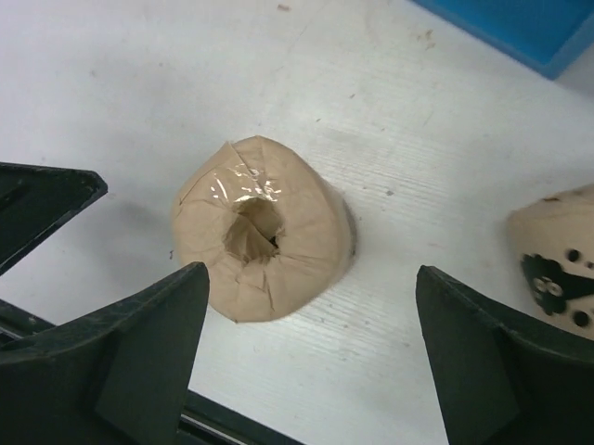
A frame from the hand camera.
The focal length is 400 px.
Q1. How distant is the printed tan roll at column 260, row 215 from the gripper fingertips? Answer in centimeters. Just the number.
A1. 9.8

